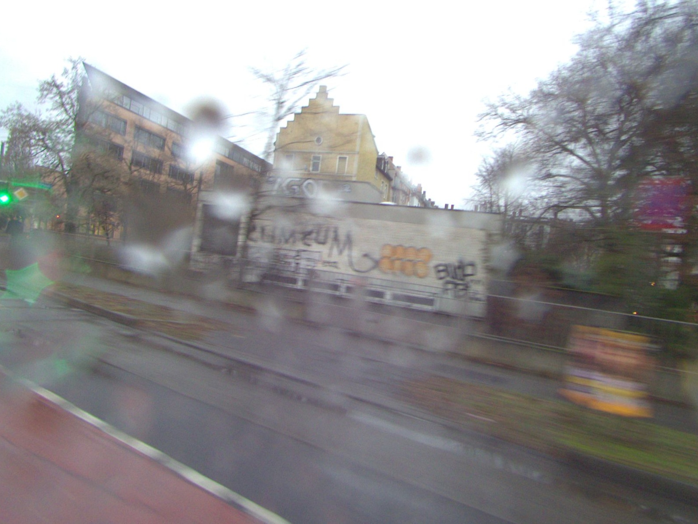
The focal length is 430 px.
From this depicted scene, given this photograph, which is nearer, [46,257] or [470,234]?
[46,257]

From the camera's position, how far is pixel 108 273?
49.4ft

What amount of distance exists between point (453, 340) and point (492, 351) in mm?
832

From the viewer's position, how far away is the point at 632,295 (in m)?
11.6

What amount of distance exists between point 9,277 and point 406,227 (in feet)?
55.7

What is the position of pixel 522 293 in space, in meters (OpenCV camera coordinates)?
(4.20, 0.74, 10.48)

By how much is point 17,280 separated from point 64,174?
32.9 ft

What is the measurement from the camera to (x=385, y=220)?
23.5 m

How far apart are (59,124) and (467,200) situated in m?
44.5

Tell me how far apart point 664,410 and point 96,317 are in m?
10.4

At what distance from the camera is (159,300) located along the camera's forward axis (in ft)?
38.3

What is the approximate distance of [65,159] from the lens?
19554mm

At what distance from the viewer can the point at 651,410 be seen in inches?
265

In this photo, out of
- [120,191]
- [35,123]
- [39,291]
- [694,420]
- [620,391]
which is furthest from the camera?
[120,191]

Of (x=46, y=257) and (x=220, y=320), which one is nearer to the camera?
(x=220, y=320)

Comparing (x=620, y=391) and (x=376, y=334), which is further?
(x=376, y=334)

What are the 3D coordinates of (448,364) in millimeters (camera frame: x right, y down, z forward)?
(1896, 1870, 8175)

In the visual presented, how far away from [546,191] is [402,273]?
15524mm

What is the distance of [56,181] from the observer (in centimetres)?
2229

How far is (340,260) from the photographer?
2423 cm

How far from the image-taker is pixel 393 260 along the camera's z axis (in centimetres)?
2320

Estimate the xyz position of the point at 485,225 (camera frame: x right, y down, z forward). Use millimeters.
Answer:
(6806, -1738, 21743)

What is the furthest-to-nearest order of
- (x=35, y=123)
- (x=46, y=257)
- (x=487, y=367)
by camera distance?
1. (x=35, y=123)
2. (x=46, y=257)
3. (x=487, y=367)
